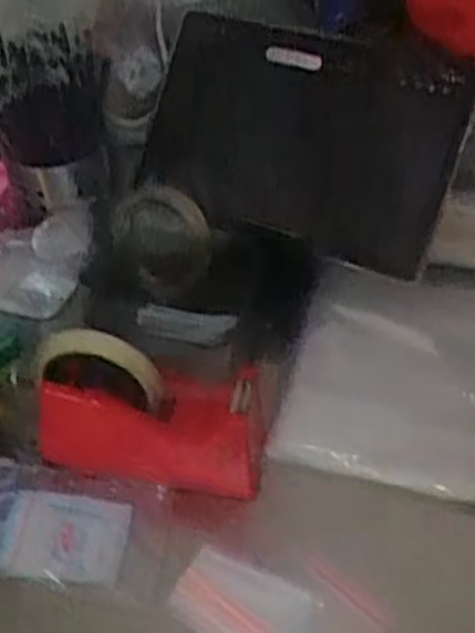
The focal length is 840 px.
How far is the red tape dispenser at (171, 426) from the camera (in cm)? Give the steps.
Endpoints: (38, 391), (266, 431)
Actual span ≈ 15.5 cm
Apparent span = √((266 − 38)² + (431 − 391)²) = 231 px
Distance from the camera = focal length × actual span ÷ apparent span = 840 × 15.5 ÷ 231 = 56.4 cm
